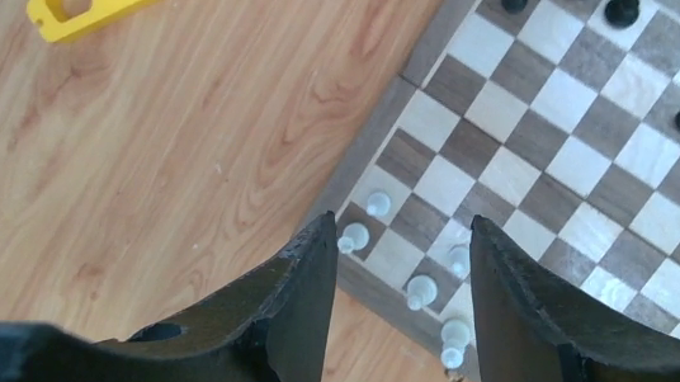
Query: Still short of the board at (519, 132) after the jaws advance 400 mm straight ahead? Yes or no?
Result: no
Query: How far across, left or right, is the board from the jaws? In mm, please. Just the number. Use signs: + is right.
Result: 71
